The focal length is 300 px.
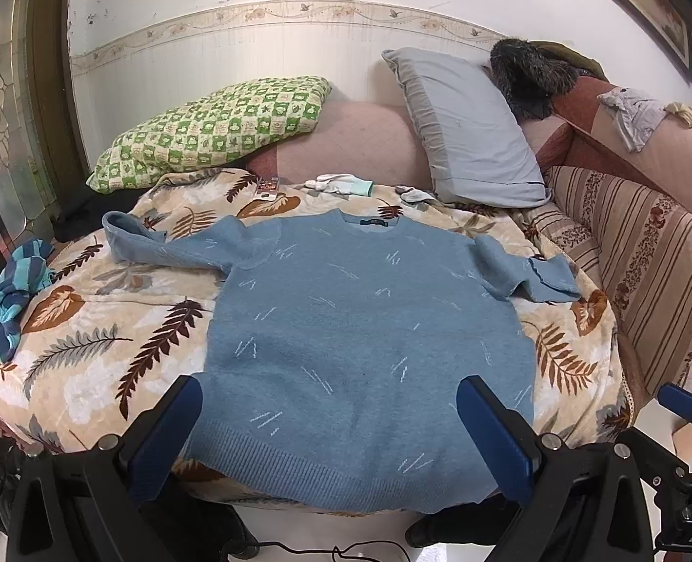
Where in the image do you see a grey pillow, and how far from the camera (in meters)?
(465, 127), 0.688 meters

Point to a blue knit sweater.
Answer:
[353, 327]

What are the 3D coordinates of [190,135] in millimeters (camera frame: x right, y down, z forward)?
(-390, -378, 628)

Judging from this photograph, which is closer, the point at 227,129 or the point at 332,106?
the point at 227,129

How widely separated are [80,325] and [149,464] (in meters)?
0.495

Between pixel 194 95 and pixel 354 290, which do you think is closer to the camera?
pixel 354 290

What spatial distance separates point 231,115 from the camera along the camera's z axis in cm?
64.8

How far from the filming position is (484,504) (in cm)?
41.7

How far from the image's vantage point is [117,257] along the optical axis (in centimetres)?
46.3

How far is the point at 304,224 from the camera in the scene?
0.625 metres

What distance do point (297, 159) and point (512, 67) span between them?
2.622ft

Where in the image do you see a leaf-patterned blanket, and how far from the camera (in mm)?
(85,347), 332 mm

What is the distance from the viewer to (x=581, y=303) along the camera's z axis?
0.520 m

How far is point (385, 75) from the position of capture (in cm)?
87.2

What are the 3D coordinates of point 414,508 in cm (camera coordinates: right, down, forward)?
(9.3, 28.6, 29.3)

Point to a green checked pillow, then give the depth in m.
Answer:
(212,127), 0.639 m

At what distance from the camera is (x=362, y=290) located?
1.633 feet

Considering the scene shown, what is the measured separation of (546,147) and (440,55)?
1.494ft

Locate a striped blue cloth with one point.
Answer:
(12, 293)

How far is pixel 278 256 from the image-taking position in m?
0.538

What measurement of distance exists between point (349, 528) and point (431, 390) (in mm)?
485

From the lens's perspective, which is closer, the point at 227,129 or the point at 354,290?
the point at 354,290
